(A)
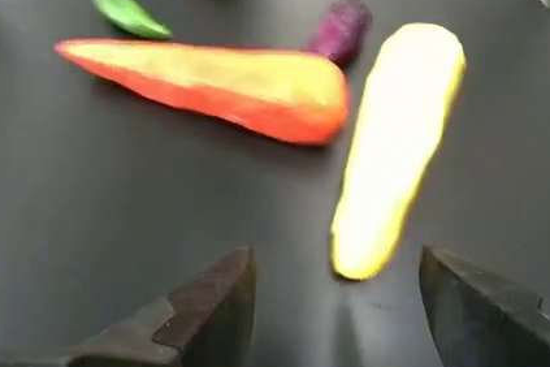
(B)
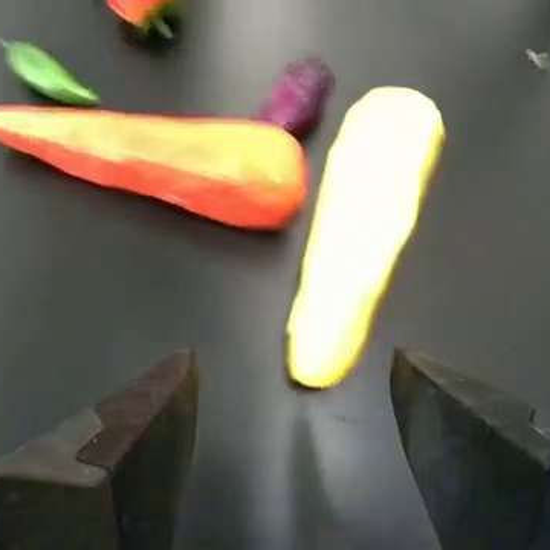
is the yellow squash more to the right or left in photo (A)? Right.
